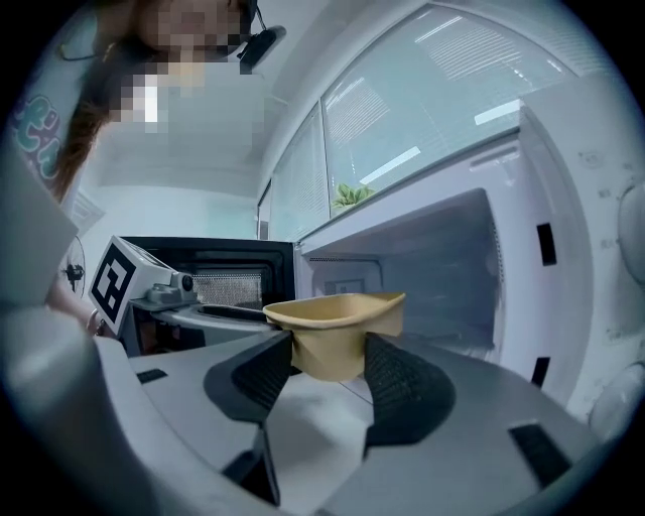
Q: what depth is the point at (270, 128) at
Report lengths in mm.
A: In this image, the depth of the point at (270, 128) is roughly 1941 mm.
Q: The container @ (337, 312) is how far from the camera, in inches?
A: From where the picture was taken, the container @ (337, 312) is about 6.9 in away.
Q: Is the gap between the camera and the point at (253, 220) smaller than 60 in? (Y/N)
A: N
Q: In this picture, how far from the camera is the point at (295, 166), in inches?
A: The point at (295, 166) has a depth from the camera of 45.7 in.
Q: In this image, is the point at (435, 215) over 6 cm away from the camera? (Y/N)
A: Y
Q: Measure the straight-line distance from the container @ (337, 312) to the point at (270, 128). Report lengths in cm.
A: The estimated distance from the point at (270, 128) to the container @ (337, 312) is 292.5 cm.
